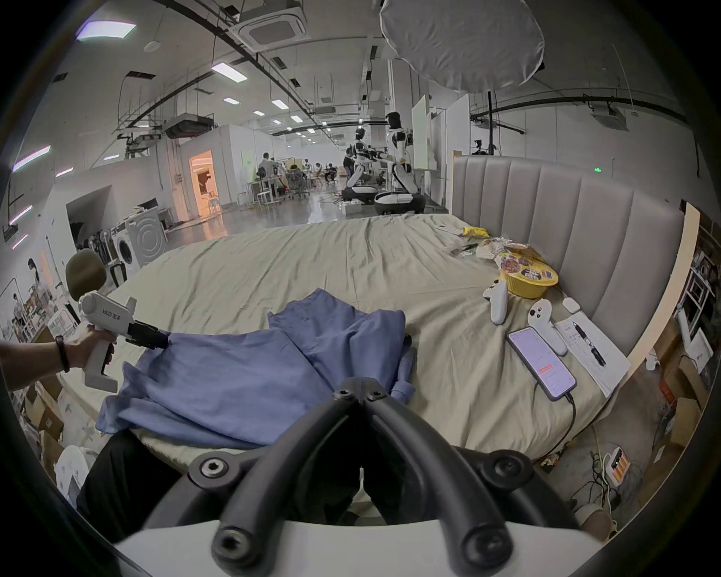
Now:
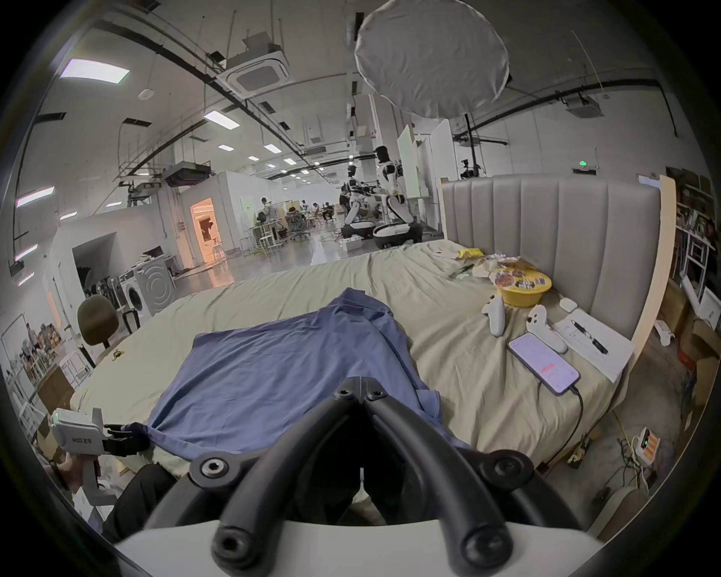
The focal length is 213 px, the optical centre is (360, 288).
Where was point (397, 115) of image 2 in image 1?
[415, 86]
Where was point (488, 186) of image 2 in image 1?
[505, 166]
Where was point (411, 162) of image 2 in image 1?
[423, 133]
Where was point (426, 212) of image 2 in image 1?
[431, 185]
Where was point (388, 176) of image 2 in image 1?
[397, 143]
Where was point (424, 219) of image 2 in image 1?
[428, 192]
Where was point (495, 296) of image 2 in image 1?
[499, 281]
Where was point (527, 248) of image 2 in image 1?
[536, 237]
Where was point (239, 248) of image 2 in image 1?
[236, 203]
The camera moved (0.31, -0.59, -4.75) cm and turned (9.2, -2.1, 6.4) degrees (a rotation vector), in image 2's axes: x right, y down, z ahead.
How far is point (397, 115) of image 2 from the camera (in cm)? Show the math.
In image 1: (415, 86)
Lens distortion: too large to triangulate
Depth ~ 468.6 cm
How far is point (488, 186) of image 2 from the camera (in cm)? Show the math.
In image 1: (505, 166)
Lens distortion: too large to triangulate
Depth ~ 68.2 cm
